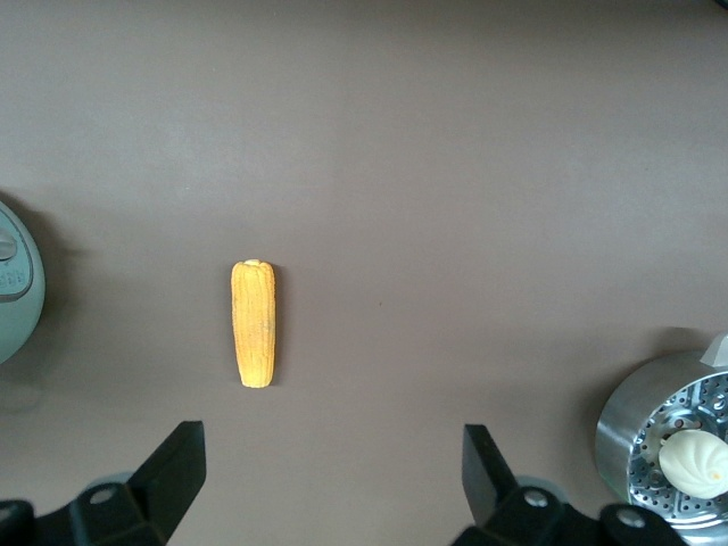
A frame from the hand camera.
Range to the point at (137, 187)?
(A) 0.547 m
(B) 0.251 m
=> A
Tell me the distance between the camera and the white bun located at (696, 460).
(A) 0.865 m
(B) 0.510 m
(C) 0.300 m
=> B
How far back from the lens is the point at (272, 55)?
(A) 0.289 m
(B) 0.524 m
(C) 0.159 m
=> B
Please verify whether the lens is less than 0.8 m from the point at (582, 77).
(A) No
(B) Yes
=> B
